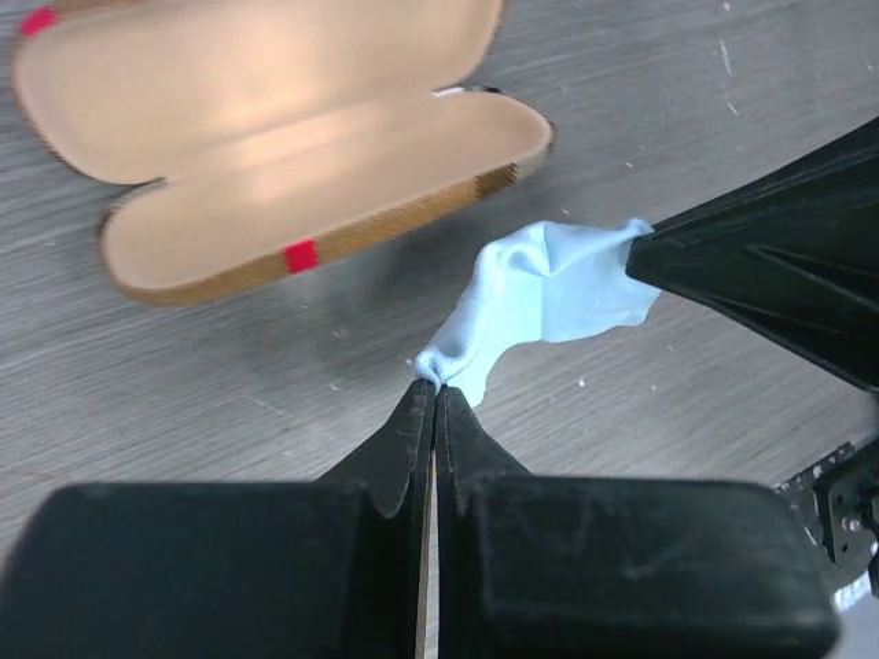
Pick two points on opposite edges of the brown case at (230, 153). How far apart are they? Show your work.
Real size: about 15.5 cm
Endpoints: (55, 153), (547, 153)
Size in the image = 547 - 55 = 492 px
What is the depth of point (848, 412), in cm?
36.9
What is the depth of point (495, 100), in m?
0.215
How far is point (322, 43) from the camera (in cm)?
18.8
